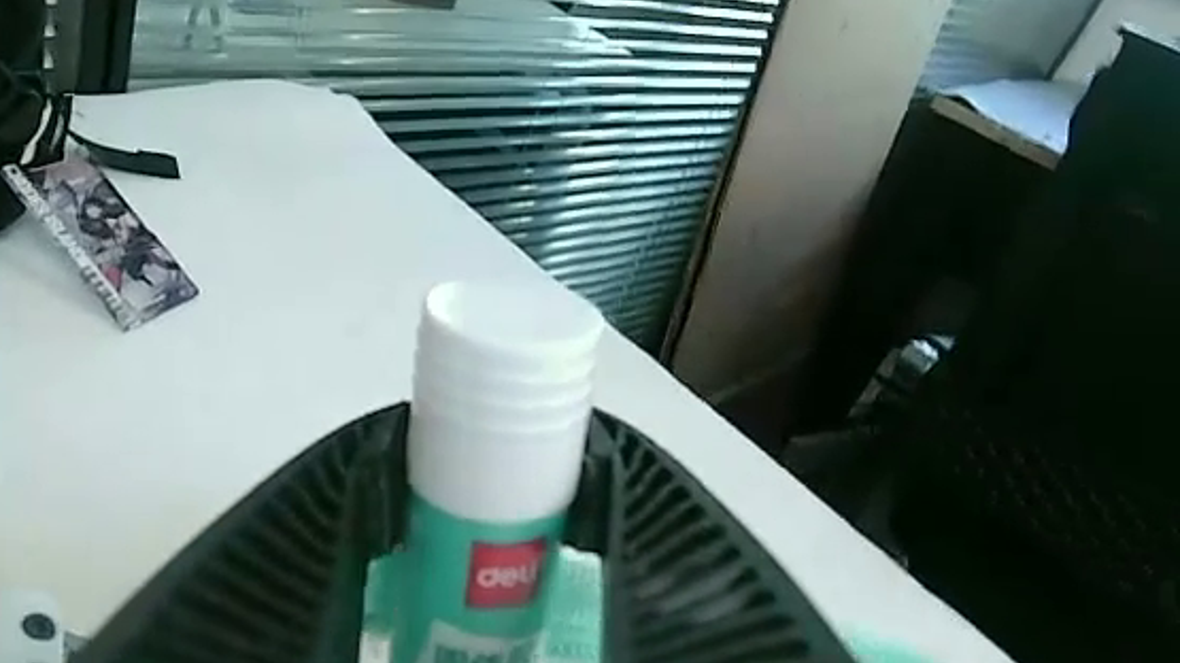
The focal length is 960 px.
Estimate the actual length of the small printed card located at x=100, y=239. Approximately 3.6 inches
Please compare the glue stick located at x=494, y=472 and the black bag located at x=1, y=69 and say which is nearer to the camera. The glue stick
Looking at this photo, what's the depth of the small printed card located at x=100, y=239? Approximately 18.8 inches
